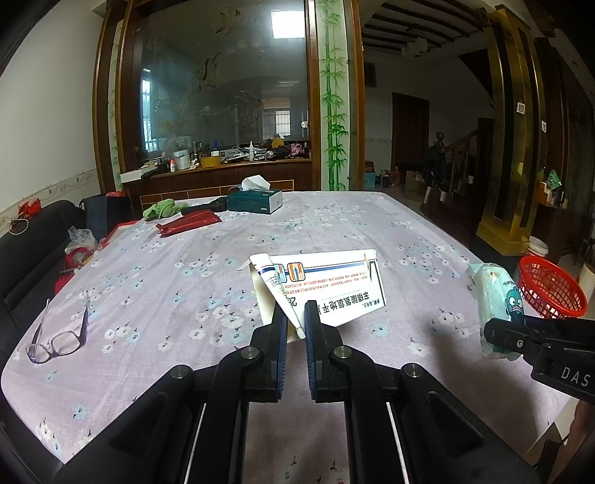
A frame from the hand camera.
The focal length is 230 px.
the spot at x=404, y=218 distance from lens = 23 in
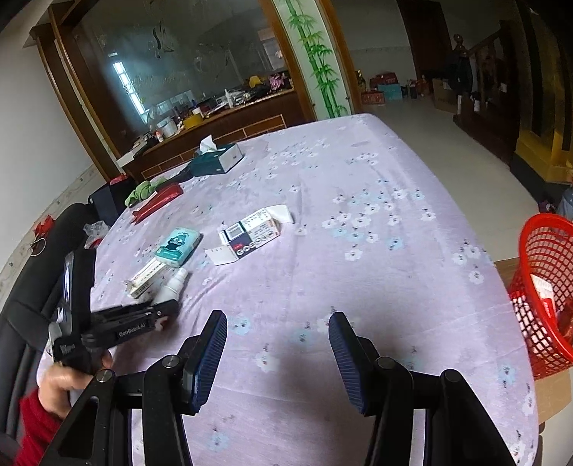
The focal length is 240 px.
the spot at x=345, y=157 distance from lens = 18 in
